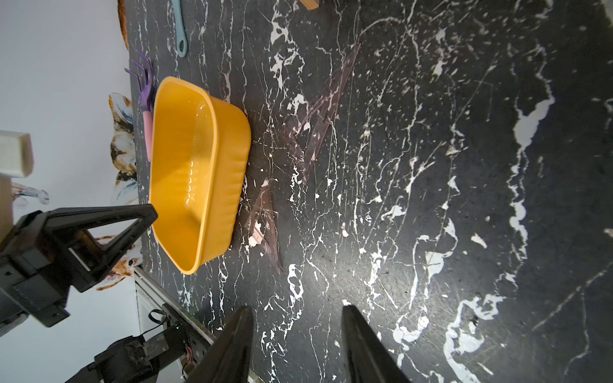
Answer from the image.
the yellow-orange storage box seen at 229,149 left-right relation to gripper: Left.
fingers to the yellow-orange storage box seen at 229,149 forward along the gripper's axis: 20.5 centimetres.
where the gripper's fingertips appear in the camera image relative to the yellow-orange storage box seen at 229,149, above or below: Below.
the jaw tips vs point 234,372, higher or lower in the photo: Higher.
